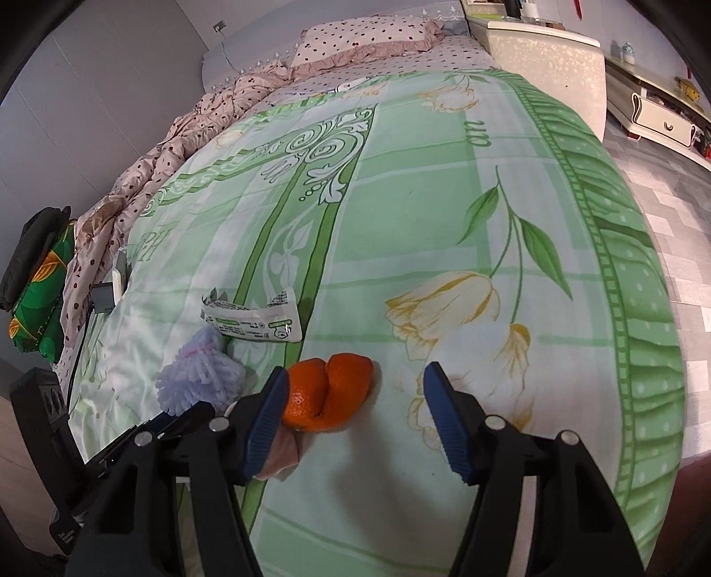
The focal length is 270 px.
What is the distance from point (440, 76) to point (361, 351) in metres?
0.481

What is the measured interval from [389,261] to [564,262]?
4.81 inches

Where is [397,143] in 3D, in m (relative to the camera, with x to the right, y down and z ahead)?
(0.048, -0.182, 0.271)

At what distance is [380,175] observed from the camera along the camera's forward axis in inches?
9.93

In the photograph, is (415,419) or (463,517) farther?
(415,419)

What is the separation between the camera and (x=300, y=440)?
153 mm

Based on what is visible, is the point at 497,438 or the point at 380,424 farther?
the point at 380,424

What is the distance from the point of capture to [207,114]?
1114 millimetres

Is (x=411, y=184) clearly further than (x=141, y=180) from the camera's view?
No

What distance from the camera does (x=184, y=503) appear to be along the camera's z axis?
142 mm

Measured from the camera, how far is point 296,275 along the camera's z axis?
23.3 cm

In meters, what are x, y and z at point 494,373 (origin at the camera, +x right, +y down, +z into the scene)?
(0.072, 0.036, 0.125)

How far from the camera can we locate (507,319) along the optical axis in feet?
0.440

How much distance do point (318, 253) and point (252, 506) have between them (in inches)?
8.14

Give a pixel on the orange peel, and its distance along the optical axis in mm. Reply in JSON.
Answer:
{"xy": [329, 395], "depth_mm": 138}

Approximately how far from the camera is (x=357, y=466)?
13.0cm

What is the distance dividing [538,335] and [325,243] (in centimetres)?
18.2

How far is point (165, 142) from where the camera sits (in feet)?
3.897
